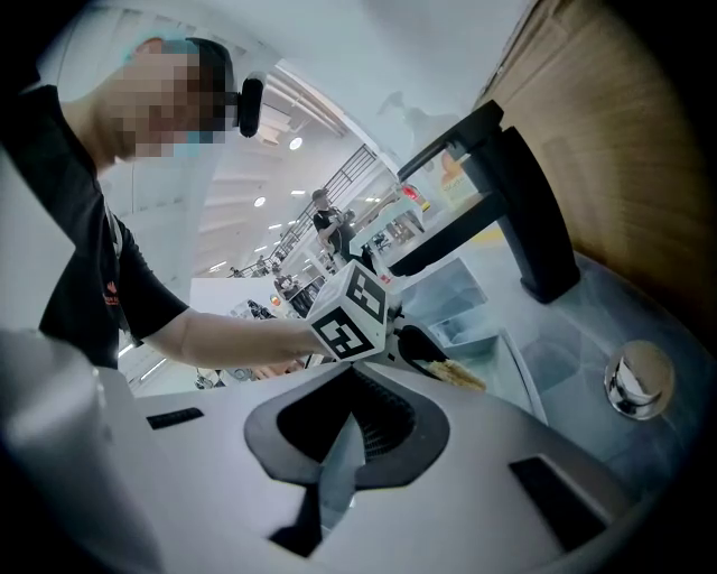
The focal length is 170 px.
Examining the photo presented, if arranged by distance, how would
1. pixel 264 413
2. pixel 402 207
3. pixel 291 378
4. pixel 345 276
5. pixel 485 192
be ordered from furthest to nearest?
pixel 402 207
pixel 345 276
pixel 485 192
pixel 291 378
pixel 264 413

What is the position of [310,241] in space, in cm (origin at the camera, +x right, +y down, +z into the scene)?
(-186.6, -157.3, 670.8)

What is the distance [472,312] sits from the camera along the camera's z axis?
349 millimetres

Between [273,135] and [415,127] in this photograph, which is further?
[273,135]

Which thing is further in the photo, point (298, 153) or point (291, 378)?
point (298, 153)

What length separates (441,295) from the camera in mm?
372

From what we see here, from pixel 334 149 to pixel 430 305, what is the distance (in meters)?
7.354

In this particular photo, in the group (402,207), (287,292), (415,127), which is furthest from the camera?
(287,292)

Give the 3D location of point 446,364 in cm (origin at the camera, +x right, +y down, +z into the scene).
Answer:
(12.0, 11.4, 19.6)

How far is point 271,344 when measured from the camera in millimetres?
199

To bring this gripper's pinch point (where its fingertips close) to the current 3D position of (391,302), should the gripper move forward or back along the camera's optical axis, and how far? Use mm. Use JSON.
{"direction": "forward", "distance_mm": 90}

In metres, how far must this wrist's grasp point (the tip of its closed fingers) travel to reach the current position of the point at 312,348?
0.114

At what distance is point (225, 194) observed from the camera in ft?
14.382

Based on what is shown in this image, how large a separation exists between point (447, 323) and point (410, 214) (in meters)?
1.072

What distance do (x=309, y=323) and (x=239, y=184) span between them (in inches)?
259.33

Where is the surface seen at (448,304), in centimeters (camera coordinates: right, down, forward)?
(22.2, 5.9, 37.5)

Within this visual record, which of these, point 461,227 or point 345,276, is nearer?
point 461,227

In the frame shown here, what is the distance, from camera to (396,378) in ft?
0.273

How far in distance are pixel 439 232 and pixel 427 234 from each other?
1.7 cm

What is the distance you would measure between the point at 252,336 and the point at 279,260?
7.604m

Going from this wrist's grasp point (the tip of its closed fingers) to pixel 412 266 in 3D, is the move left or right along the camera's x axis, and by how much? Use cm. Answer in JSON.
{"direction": "right", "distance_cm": 5.4}

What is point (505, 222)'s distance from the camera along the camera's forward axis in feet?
0.363

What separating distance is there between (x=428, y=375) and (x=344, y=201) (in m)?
7.139

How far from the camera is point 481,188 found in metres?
0.114

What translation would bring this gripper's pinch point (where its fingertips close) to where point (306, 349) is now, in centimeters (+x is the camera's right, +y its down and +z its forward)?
(-5.7, 3.6, 9.7)

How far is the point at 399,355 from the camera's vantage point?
0.184 metres

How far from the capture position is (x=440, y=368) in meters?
0.192
